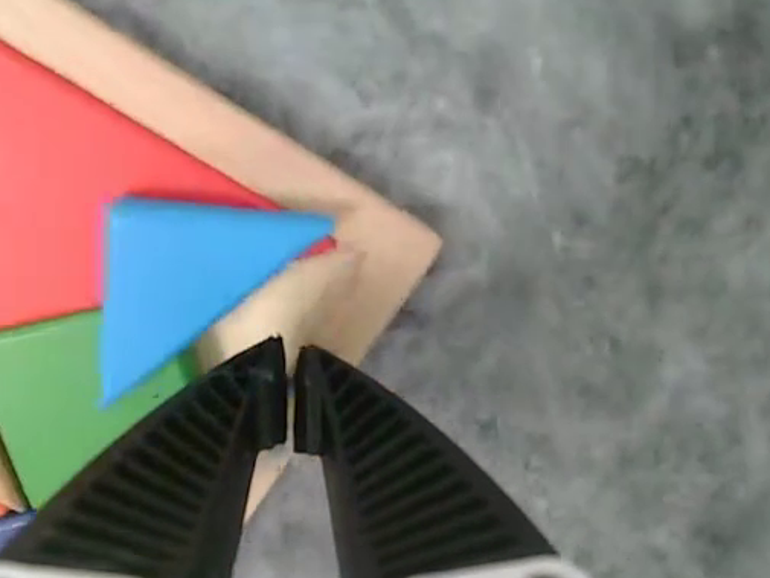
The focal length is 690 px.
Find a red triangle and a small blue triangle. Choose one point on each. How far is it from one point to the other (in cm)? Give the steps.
Red triangle: at (9, 177), depth ≈ 11.2 cm
Small blue triangle: at (185, 282), depth ≈ 11.5 cm
Offset in the image plane ≈ 3.2 cm
Depth offset = 11.5 - 11.2 = 0.3 cm
Total distance = sqrt(offset in the image plane^2 + depth offset^2) = sqrt(3.2^2 + 0.3^2) = 3.2 cm
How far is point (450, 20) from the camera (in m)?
0.12
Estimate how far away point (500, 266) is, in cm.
13.1
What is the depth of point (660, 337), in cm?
13.7
